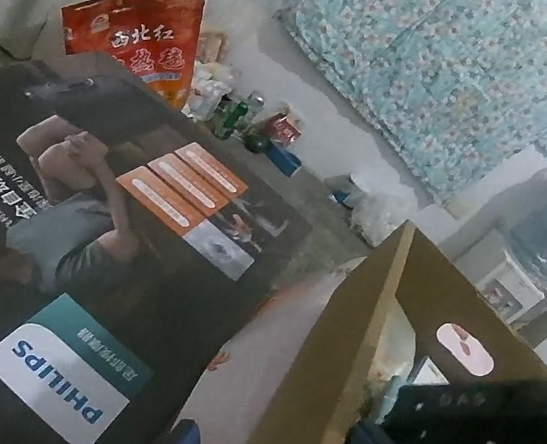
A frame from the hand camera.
[INFO] dist the surface at (104, 32) to the surface at (340, 43): 85.0 cm
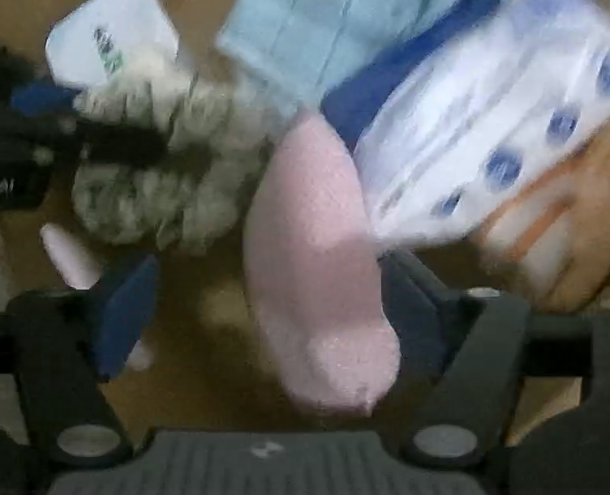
[INFO] dist the surface at (338, 78) to the surface at (371, 196): 8.1 cm
